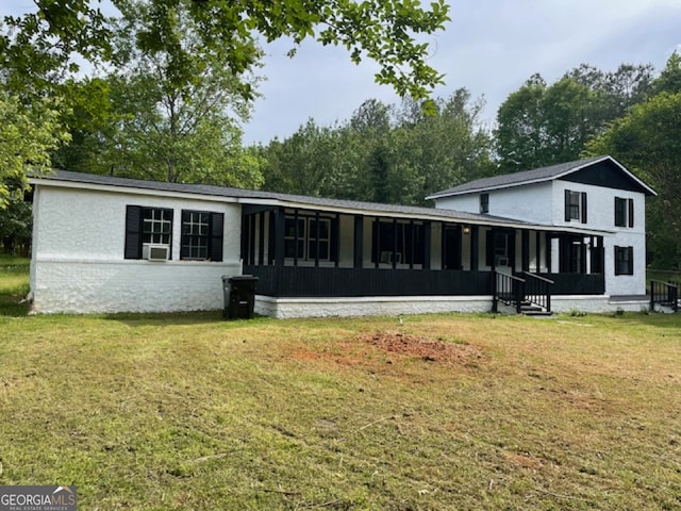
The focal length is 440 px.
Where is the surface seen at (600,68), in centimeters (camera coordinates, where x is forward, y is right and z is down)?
(4859, 2847, -2043)

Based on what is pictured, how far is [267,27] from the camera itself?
3.55 metres

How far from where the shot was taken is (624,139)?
81.3ft

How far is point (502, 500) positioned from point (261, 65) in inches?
1049

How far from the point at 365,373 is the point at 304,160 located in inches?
1311

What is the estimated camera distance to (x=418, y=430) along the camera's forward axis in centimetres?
409

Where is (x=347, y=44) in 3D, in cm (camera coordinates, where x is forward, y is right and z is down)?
(375, 6, -178)

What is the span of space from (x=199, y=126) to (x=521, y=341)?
949 inches

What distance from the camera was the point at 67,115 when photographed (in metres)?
4.54

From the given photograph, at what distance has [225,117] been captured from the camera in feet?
93.0

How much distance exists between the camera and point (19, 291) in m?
15.3

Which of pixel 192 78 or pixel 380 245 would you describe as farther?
pixel 380 245

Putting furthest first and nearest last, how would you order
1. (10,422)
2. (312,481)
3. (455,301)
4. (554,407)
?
1. (455,301)
2. (554,407)
3. (10,422)
4. (312,481)

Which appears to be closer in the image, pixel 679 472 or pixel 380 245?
pixel 679 472

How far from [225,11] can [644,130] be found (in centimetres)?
2677

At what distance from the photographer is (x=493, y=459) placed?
3.52 metres

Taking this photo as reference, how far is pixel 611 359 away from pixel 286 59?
7127 millimetres

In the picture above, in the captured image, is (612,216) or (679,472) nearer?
(679,472)

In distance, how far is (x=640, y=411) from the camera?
481 centimetres

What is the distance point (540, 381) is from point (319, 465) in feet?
12.7

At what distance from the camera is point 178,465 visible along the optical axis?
3.25 metres

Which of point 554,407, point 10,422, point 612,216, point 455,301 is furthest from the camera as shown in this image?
point 612,216

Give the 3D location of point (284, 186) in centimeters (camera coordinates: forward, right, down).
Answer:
(3825, -481, -591)
